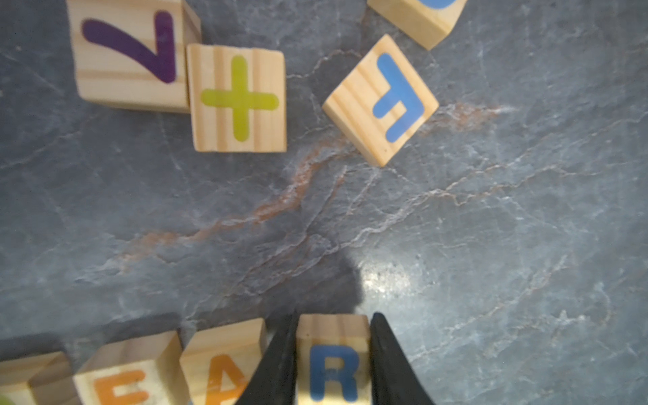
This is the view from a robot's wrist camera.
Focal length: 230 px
camera range to the point at [483, 389] ... 0.127 meters
camera range to the point at [273, 110] ... 0.074 meters
camera range to the point at [425, 273] ... 0.109 meters
camera range to the point at [81, 24] ... 0.063 meters
camera range to the point at [207, 75] ... 0.070 meters
camera range to the point at [327, 38] ... 0.084 meters
the point at [131, 86] camera range ... 0.068 meters
